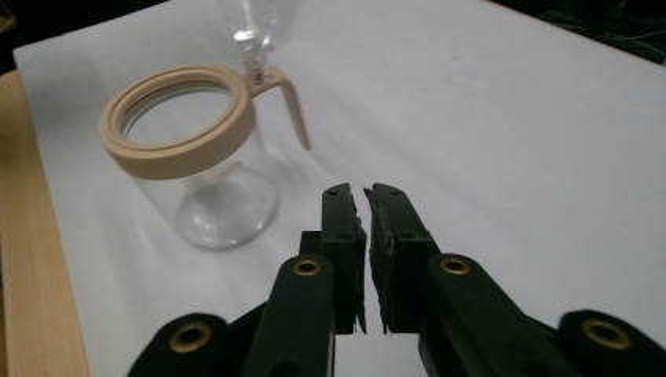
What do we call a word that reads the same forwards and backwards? It is called a palindrome.
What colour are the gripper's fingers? The gripper's fingers are black.
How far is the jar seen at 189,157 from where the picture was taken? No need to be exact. 16 cm
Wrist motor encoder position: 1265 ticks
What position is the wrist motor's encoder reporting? 1265 ticks
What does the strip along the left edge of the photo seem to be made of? It seems to be made of light-coloured wood.
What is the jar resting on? The jar is resting on a flat white surface.
